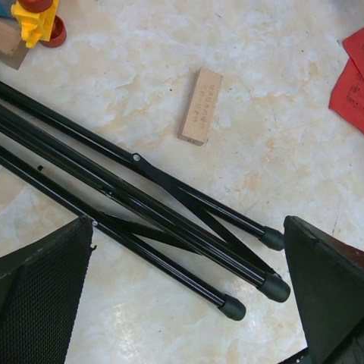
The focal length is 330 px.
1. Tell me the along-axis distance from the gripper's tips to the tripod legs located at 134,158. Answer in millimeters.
117 mm
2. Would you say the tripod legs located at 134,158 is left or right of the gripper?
left
